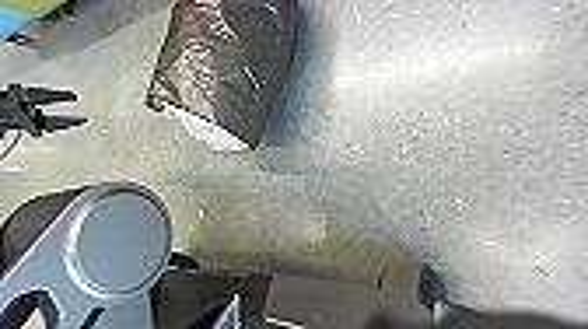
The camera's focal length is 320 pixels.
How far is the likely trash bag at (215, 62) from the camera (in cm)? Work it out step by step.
True size ≈ 21.7 cm
Edges: (162, 46), (282, 84)
Size in the image = √((282 - 162)² + (84 - 46)²) = 126 px
Depth = focal length × true size / size in the image = 320 × 21.7 / 126 = 55.1 cm
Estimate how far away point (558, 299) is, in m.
0.422
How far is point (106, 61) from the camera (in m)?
1.118
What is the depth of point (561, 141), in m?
0.426
